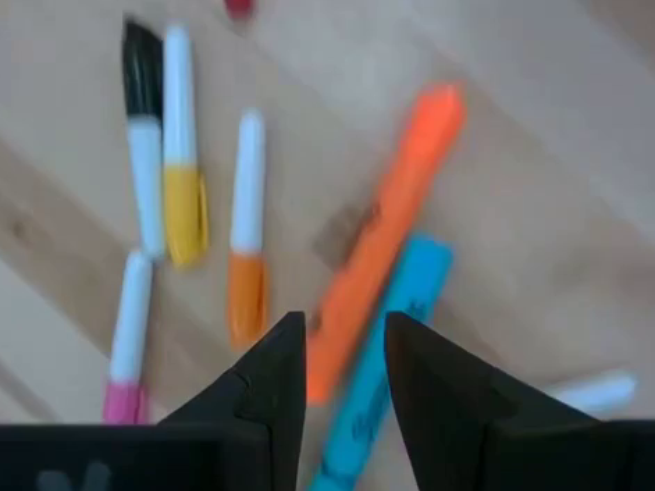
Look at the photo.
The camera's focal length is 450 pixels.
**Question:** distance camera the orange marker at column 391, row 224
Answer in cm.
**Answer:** 15.9 cm, roughly.

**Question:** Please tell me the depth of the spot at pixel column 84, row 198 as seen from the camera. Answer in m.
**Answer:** Looks like 0.175 m.

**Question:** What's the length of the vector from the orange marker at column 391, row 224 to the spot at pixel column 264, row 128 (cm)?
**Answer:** About 6.1 cm.

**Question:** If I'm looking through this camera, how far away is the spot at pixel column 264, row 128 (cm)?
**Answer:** Around 17.2 cm.

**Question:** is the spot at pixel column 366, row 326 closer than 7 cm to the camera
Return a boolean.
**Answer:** false

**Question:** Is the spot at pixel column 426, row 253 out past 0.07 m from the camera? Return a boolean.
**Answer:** true

